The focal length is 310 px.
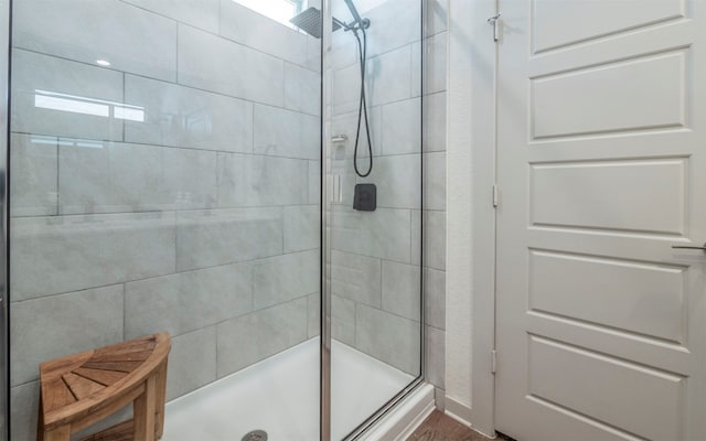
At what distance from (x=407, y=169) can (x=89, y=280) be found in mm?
1496

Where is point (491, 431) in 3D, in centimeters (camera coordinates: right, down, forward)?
(63, 96, 142)

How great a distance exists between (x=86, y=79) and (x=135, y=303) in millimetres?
893

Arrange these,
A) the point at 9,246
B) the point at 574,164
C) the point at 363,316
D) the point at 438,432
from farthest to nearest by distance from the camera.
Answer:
the point at 363,316 > the point at 438,432 > the point at 574,164 > the point at 9,246

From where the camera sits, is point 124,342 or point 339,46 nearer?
point 124,342

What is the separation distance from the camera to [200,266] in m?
1.52

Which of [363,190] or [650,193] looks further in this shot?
[363,190]

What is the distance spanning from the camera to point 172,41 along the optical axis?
137 cm

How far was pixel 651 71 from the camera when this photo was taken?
3.49ft

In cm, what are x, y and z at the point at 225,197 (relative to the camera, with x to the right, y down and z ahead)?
(-65, -12, 160)

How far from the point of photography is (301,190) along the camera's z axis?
75.5 inches

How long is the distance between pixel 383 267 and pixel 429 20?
133cm

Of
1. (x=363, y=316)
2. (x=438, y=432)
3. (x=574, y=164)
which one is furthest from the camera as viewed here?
(x=363, y=316)

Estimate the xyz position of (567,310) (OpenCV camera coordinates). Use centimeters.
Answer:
(86, 36, 125)

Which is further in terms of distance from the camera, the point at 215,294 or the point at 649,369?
the point at 215,294

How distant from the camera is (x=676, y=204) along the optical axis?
1.04 m

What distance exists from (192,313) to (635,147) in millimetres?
1943

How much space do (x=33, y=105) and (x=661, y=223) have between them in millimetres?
2184

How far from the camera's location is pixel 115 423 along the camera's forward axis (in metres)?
1.27

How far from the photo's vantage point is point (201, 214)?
59.8 inches

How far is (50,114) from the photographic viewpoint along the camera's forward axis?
3.61 feet

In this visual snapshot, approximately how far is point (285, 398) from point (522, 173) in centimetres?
157

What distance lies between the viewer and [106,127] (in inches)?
47.9
